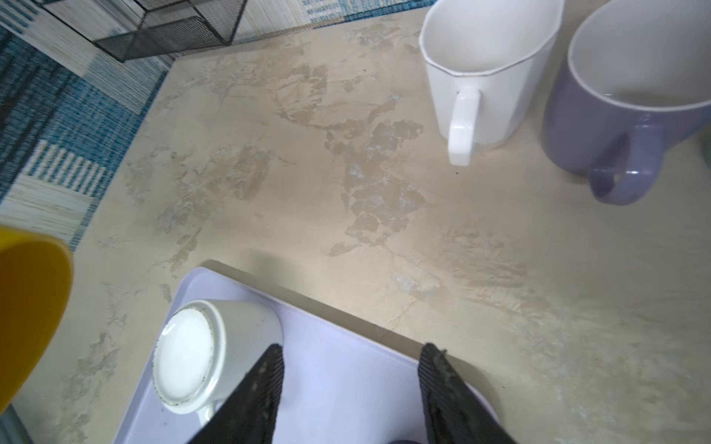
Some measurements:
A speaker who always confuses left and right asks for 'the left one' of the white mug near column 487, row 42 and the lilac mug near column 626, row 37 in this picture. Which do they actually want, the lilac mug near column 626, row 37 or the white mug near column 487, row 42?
the lilac mug
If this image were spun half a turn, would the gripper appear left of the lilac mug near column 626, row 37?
no
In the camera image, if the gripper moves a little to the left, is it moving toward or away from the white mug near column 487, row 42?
away from
